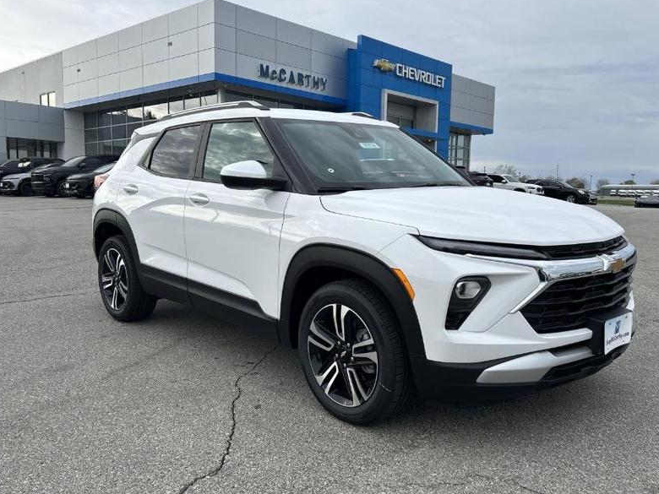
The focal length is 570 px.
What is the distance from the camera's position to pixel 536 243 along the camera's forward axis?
2.57 m

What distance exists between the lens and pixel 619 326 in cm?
289

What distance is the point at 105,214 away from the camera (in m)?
5.16

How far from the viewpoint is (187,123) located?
450cm

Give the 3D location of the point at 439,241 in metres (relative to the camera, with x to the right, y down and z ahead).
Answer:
(0.51, -0.02, 2.60)

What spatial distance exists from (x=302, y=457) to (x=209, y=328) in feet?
7.86

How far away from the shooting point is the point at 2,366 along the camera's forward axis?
158 inches

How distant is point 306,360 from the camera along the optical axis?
3260mm

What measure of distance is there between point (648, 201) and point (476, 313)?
4591 cm

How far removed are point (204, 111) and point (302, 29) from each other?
25889mm

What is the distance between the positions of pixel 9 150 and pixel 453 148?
31428mm

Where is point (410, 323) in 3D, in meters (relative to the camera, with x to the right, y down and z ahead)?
(0.38, 0.36, 2.66)

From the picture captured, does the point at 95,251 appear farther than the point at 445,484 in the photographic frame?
Yes

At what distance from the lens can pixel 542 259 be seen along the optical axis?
101 inches

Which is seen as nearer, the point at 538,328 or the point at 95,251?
the point at 538,328

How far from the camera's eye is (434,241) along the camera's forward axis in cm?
261

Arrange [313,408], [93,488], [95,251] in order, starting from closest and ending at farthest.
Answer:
[93,488]
[313,408]
[95,251]

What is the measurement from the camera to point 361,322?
2.96m

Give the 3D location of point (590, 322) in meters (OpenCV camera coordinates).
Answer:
(1.27, 0.37, 2.74)

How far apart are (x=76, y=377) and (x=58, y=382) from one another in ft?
0.37

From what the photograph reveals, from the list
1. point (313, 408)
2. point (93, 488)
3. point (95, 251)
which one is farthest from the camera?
point (95, 251)

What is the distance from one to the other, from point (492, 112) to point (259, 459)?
4720 cm

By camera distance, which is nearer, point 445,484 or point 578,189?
point 445,484
